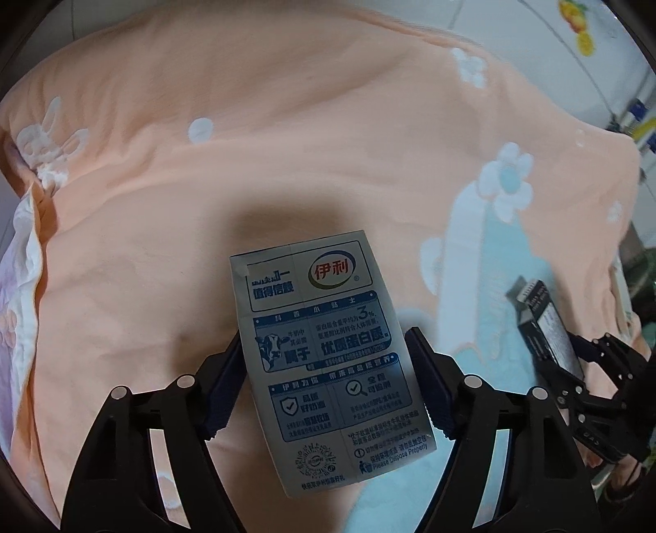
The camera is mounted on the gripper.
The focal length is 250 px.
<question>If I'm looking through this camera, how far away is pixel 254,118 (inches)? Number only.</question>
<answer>6.2</answer>
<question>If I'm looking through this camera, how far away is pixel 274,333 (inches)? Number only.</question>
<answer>3.7</answer>
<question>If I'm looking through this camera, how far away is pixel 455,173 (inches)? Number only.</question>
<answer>8.3</answer>
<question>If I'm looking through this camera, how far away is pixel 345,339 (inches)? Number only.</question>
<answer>3.7</answer>
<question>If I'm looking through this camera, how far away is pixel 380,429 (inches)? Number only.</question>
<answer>3.2</answer>
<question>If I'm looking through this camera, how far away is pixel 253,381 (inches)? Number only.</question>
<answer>3.3</answer>
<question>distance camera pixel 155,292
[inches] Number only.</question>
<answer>5.0</answer>
